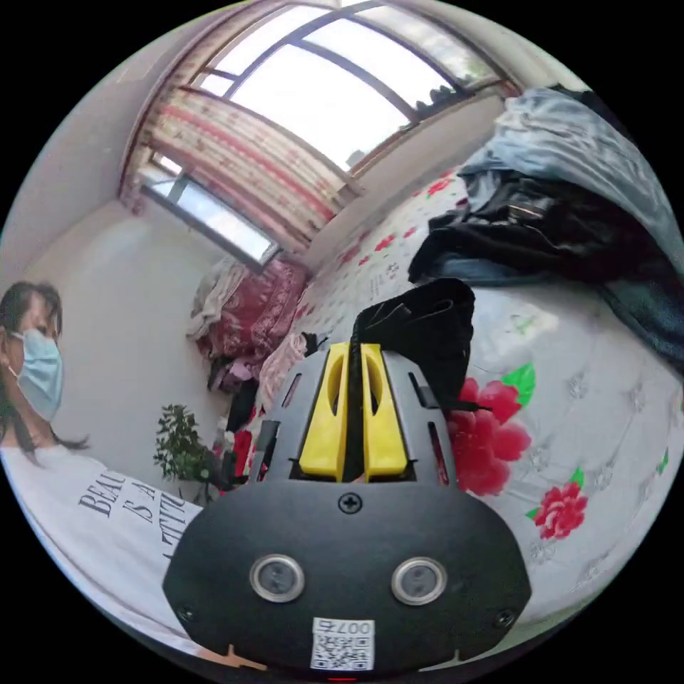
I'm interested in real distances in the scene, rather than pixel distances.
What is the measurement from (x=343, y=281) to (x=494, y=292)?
87.3cm

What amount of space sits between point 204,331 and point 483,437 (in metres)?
1.644

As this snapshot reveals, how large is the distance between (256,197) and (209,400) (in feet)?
5.446

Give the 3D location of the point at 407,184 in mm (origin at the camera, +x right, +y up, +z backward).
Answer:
(505, 1289, -1216)

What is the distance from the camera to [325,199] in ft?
4.345

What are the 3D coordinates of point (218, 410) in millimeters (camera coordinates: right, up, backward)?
(-974, -481, -1348)

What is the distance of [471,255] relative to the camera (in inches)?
15.90

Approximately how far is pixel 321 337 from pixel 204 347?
3.680 ft

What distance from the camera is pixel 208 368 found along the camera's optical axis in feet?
4.479

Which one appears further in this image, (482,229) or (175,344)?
(175,344)

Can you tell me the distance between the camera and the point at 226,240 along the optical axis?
129.4 cm

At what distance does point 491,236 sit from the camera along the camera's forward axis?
32.3cm

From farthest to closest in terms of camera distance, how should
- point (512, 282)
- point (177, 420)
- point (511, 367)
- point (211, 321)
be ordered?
point (211, 321)
point (177, 420)
point (512, 282)
point (511, 367)

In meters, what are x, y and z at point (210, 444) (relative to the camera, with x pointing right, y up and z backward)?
(-0.999, -0.721, -1.216)

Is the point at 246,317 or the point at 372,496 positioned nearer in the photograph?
the point at 372,496

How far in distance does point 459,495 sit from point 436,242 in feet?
1.984

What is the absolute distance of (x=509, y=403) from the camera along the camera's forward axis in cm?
24.5

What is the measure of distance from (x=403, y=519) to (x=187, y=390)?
170.9 cm

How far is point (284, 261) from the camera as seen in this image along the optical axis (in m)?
1.715

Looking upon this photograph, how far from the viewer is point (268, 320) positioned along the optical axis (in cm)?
138.8

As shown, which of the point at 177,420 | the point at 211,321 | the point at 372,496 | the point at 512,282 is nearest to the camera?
the point at 372,496

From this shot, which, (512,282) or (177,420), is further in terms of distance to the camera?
(177,420)

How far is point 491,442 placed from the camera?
9.26 inches
